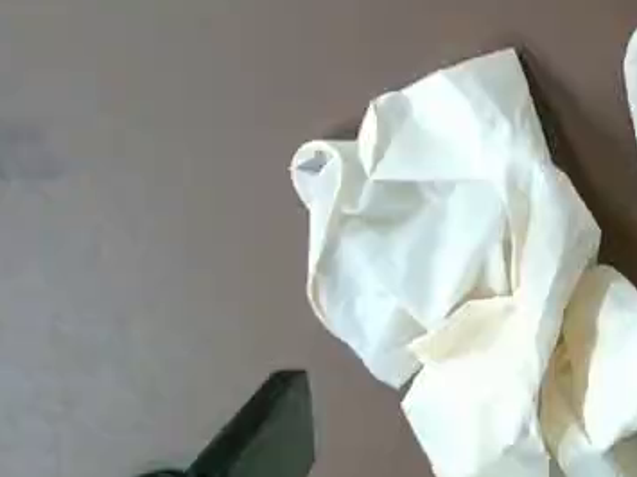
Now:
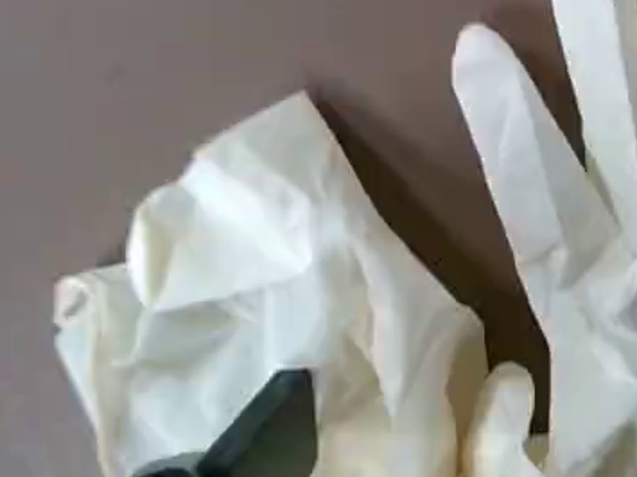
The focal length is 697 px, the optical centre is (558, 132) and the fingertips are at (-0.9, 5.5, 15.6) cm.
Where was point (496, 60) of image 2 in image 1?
out of view
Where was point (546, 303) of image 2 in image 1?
out of view
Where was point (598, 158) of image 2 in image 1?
out of view
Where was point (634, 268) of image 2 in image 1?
out of view
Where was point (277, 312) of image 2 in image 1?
[461, 201]
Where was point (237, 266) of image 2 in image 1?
[435, 161]
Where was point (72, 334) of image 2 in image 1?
[321, 181]
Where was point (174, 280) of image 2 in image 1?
[387, 161]
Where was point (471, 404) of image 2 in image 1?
[590, 293]
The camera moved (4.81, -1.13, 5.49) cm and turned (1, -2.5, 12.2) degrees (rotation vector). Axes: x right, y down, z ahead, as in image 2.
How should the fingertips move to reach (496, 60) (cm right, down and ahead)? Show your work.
Same point in image 1: out of view, so can't triangulate
Depth: about 15.0 cm
Right of the camera = (x - centre x) * depth / focal length = (496 - 558) * 15.0 / 697 = -1.3 cm
Down from the camera = (y - centre y) * depth / focal length = (60 - 132) * 15.0 / 697 = -1.5 cm
Offset = (right, down, depth) - fingertips = (-1.3, -1.5, 15.0) - (-0.9, 5.5, 15.6) = (-0.4, -7.0, -0.6) cm
Between the fingers? no
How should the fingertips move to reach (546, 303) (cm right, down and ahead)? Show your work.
Same point in image 1: out of view, so can't triangulate
Depth: about 14.5 cm
Right of the camera = (x - centre x) * depth / focal length = (546 - 558) * 14.5 / 697 = -0.2 cm
Down from the camera = (y - centre y) * depth / focal length = (303 - 132) * 14.5 / 697 = 3.6 cm
Offset = (right, down, depth) - fingertips = (-0.2, 3.6, 14.5) - (-0.9, 5.5, 15.6) = (0.7, -1.9, -1.1) cm
Between the fingers? no
